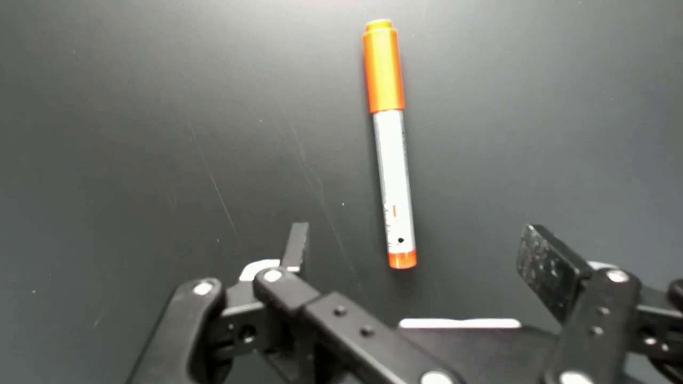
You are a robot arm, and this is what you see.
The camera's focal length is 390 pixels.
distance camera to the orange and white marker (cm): 21
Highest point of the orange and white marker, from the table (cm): 2
